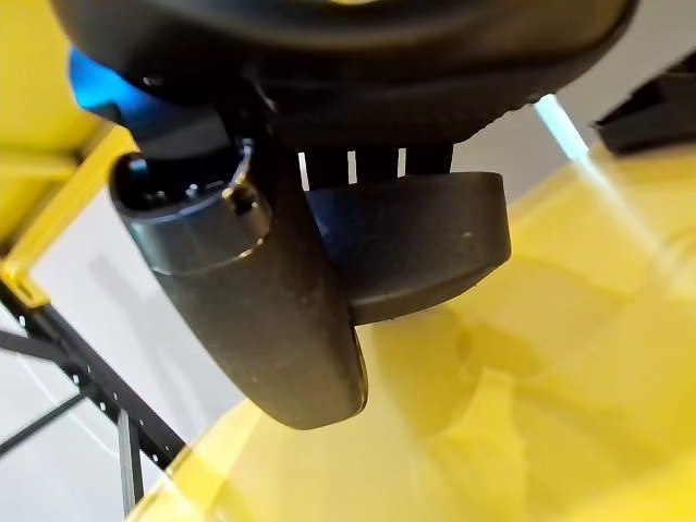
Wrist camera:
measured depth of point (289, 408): 0.08 meters.
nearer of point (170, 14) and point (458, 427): Point (170, 14).
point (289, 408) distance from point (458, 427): 0.06 meters.
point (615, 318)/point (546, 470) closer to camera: Point (546, 470).
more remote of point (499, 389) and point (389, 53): Point (499, 389).
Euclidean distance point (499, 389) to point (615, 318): 0.04 meters.
